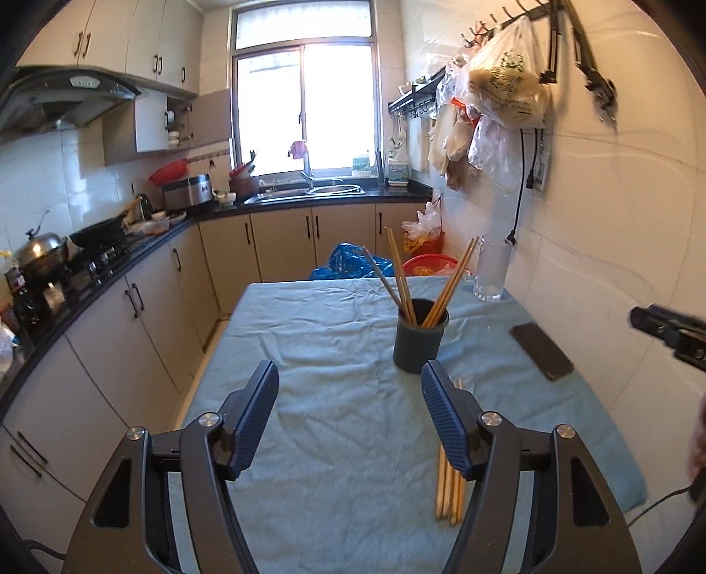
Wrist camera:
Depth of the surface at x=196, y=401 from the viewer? 36.3 centimetres
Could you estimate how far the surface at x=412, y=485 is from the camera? 25.9 centimetres
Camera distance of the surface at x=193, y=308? 138.6 centimetres
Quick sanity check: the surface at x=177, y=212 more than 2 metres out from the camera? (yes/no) no
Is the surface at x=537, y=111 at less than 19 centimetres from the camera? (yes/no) no
